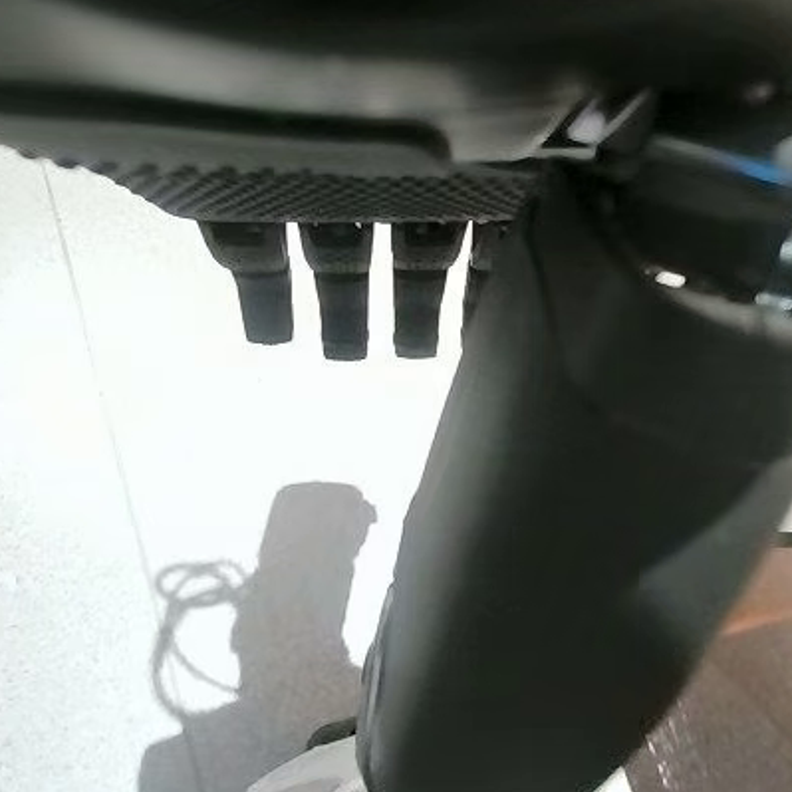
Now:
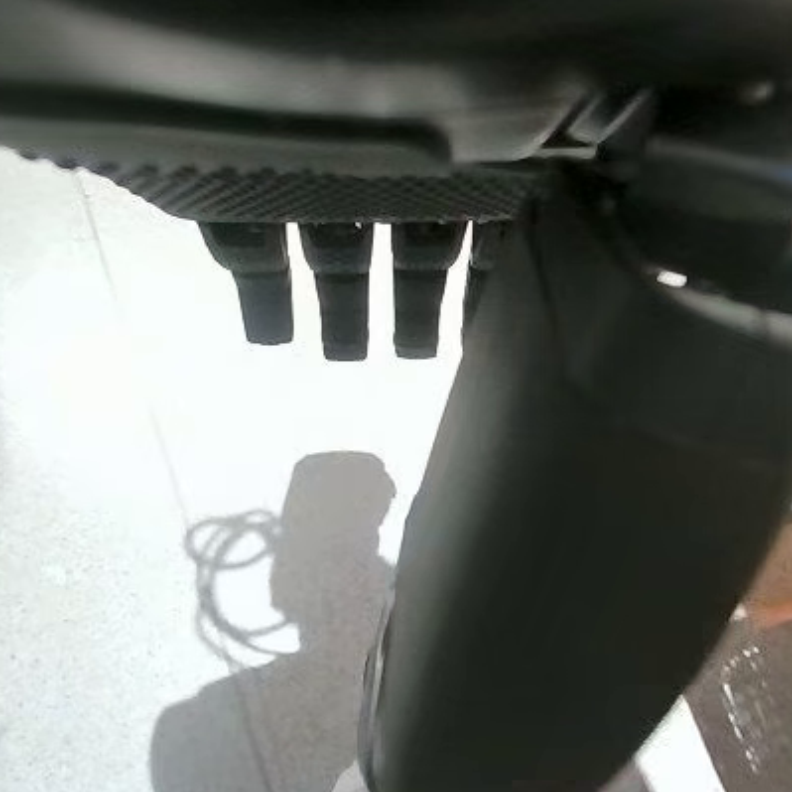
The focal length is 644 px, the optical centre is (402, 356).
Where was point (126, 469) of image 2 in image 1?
[81, 481]
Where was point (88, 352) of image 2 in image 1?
[52, 367]
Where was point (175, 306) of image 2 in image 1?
[139, 326]
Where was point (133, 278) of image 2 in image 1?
[100, 298]
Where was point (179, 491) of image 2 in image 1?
[132, 503]
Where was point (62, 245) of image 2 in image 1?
[33, 264]
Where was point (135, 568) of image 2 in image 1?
[85, 577]
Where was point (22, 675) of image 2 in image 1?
out of view
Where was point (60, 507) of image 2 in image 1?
[15, 515]
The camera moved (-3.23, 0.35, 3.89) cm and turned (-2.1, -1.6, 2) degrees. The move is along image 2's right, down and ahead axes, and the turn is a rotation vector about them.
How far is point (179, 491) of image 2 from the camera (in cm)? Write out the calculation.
Match in image 1: (132, 503)
Lens distortion: small
Corrected for the turn = (132, 503) rotated by (2.1, 1.6, -2) degrees = (160, 486)
Disparity in x = 160 − 179 = -19 px
Pixels from centre = 160 − 402 = -242 px
Depth = (focal length × move right − pixels from centre × move ahead) / disparity = (644 × (-3.23) − (-242) × 3.89) / (-19) = (-2080.12 − (-941.38)) / (-19) = -1138.74 / (-19) = 59.9 cm
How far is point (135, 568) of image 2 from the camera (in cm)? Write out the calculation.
Match in image 1: (85, 577)
Lens distortion: small
Corrected for the turn = (85, 577) rotated by (2.1, 1.6, -2) degrees = (118, 559)
Disparity in x = 118 − 135 = -17 px
Pixels from centre = 118 − 402 = -284 px
Depth = (focal length × move right − pixels from centre × move ahead) / disparity = (644 × (-3.23) − (-284) × 3.89) / (-17) = (-2080.12 − (-1104.76)) / (-17) = -975.36 / (-17) = 57.4 cm
